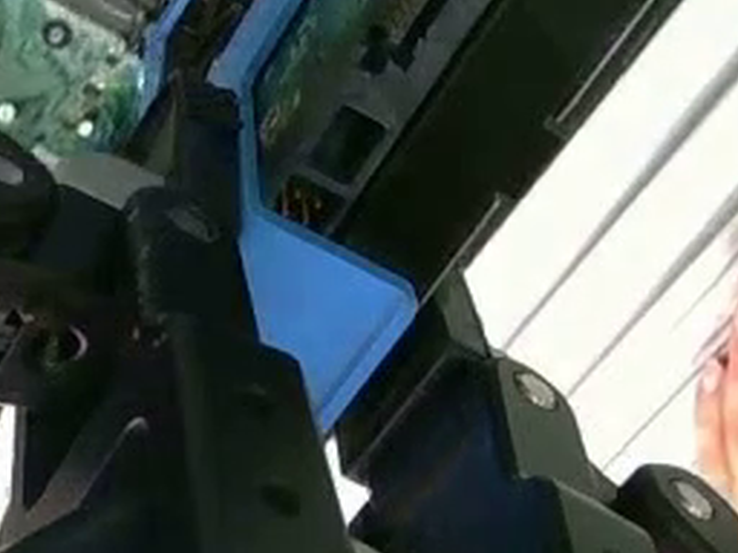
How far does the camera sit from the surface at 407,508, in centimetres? 12.6
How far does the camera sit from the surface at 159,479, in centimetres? 8.1
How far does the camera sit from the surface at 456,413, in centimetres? 12.7
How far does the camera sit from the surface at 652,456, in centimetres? 56.0
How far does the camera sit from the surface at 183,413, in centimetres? 8.2
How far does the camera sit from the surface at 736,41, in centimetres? 46.5
